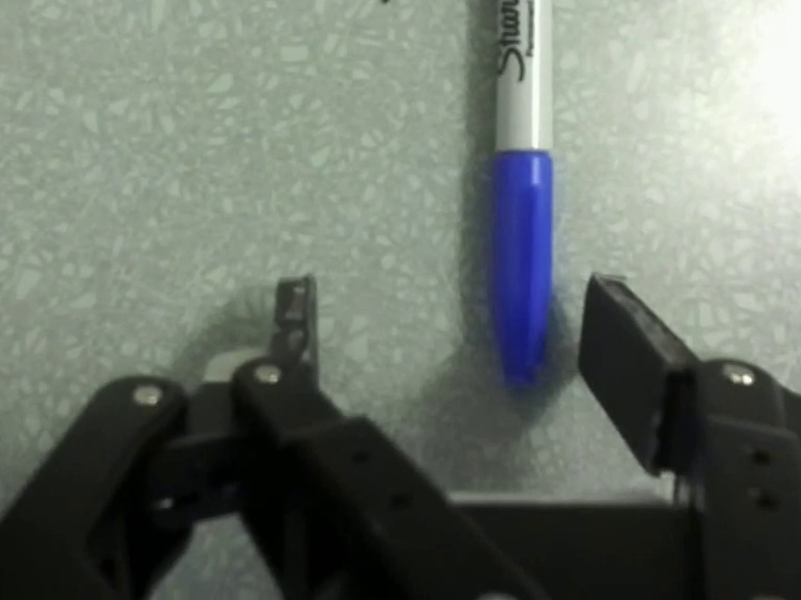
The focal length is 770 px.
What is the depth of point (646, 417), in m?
0.135
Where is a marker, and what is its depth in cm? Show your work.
Pixel: (522, 167)
Edge pixels: (497, 115), (551, 116)
Apparent span = √((551 − 497)² + (116 − 115)²) = 54 px
Actual span ≈ 1.2 cm
Distance = focal length × actual span / apparent span = 770 × 1.2 / 54 = 17.1 cm
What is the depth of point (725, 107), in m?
0.176
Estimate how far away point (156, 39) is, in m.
0.182
